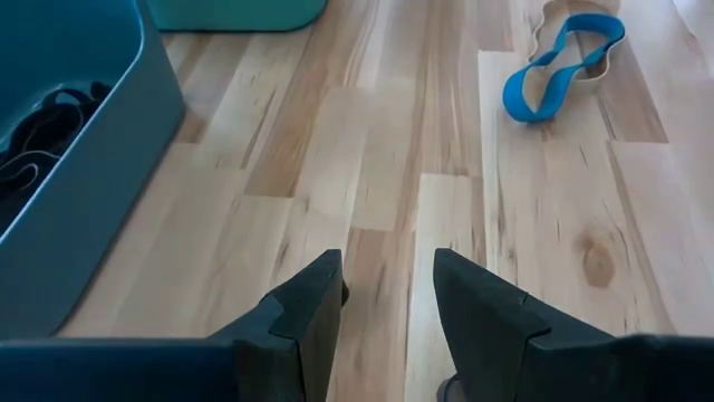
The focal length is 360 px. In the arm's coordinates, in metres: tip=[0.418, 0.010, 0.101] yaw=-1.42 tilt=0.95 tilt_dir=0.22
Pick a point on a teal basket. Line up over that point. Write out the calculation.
Teal basket: pixel (73, 40)
Where the gripper would land: (397, 350)
Error right in the image ~ -0.260 m
Error up in the image ~ 0.240 m
Image right, in the arm's axes = (cos(yaw), sin(yaw)) = (cos(-1.42), sin(-1.42)) = (0.150, -0.989)
Image up, in the arm's axes = (-sin(yaw), cos(yaw)) = (0.989, 0.150)
Move = error right * image right + error up * image up = -0.260 * (0.150, -0.989) + 0.240 * (0.989, 0.150) = (0.198, 0.293) m
Goal = tip + move = (0.418, 0.010) + (0.198, 0.293) = (0.616, 0.303) m
Length of the move = sqrt(0.198**2 + 0.293**2) = 0.354 m
Lined up already (within 0.02 m)? 0.354 >= 0.02, so no
